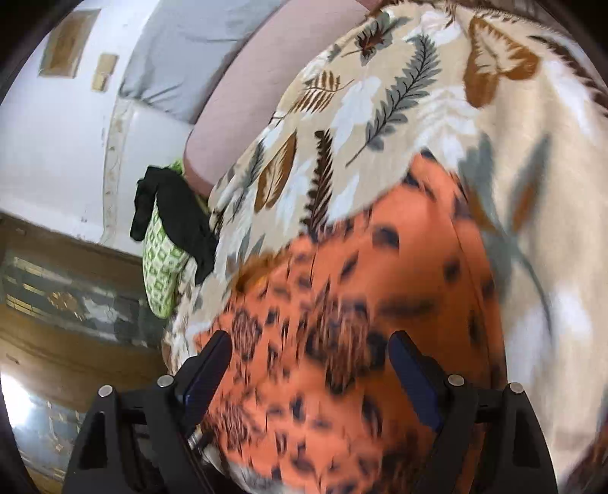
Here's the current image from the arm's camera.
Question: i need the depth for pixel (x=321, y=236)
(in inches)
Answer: 8.8 inches

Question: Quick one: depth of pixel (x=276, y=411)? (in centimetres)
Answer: 18.9 centimetres

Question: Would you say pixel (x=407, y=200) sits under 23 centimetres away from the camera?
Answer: yes

